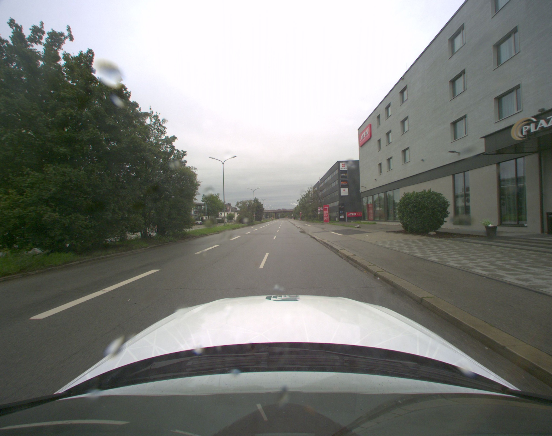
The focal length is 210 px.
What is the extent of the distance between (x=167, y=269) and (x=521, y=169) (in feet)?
58.8

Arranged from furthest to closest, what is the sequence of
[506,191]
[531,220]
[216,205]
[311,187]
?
[216,205], [311,187], [506,191], [531,220]

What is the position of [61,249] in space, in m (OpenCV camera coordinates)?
(-8.38, 1.24, 7.93)

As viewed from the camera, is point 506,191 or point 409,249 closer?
point 409,249

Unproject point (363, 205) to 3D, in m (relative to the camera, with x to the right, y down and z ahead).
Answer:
(16.53, -2.12, 40.84)

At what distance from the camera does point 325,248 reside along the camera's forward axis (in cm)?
1022

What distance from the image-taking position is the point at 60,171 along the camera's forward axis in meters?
6.62

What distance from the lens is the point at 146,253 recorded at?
956 cm

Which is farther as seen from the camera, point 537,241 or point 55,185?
point 537,241

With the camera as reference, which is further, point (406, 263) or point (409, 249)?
point (409, 249)

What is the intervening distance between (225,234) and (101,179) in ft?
42.8

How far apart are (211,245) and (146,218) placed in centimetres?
404

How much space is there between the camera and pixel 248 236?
1737cm

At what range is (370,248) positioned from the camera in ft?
28.3

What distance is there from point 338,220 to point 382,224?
17.9m

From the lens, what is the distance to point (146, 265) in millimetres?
7057

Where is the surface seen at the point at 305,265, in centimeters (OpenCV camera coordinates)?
(83, 153, 654)

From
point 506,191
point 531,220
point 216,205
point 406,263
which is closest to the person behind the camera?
point 406,263

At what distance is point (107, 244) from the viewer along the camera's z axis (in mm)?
9919

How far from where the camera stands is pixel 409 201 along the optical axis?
12.5 metres

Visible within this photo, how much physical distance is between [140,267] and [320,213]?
4045 centimetres

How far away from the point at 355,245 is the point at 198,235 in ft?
42.0

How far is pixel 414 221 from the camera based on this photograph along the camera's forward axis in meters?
12.3
